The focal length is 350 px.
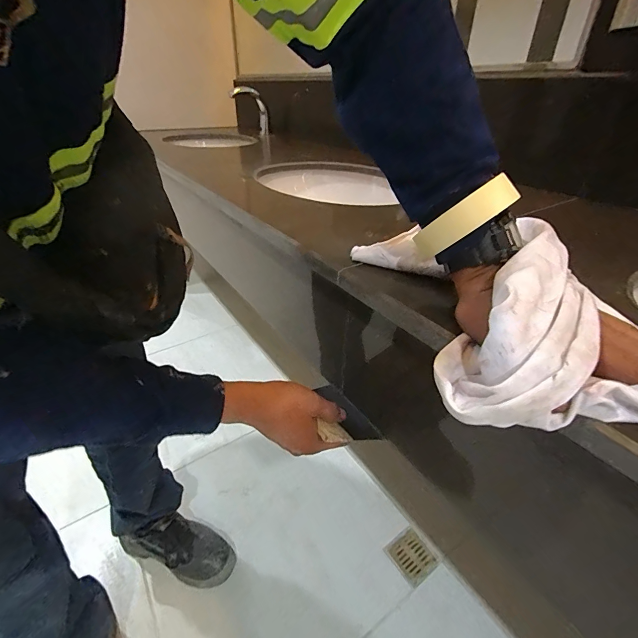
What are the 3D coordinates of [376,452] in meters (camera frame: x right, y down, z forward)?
(0.178, 0.409, 1.110)

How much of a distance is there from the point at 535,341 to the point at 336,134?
1523 mm

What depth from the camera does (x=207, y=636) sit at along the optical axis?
2.520 feet

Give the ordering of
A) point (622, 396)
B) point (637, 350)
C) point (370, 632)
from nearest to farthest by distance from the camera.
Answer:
point (622, 396) < point (637, 350) < point (370, 632)

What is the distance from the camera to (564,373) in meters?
0.201

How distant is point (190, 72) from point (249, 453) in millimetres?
1708

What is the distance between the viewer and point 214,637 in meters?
0.768

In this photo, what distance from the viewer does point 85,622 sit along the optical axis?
62.8 cm

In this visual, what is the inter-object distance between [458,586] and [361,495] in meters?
0.296

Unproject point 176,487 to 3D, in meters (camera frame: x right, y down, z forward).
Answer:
(-0.338, 0.396, 0.853)

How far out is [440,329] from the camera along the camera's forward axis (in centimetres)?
29.8

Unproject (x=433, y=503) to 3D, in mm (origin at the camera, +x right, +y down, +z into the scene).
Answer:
(313, 500, 981)

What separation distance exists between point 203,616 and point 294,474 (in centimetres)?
37.8

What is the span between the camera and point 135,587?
84.6cm

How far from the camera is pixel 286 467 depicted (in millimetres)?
1092

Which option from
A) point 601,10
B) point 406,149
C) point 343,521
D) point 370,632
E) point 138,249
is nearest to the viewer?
point 406,149

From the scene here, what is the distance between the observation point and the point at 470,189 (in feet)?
0.912

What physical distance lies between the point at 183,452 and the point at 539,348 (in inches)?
46.45

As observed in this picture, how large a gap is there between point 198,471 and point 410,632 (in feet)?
2.186

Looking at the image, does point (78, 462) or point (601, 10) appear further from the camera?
point (78, 462)

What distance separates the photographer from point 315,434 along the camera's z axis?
390 millimetres

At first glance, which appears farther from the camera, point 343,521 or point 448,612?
point 343,521

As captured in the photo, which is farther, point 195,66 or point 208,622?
point 195,66
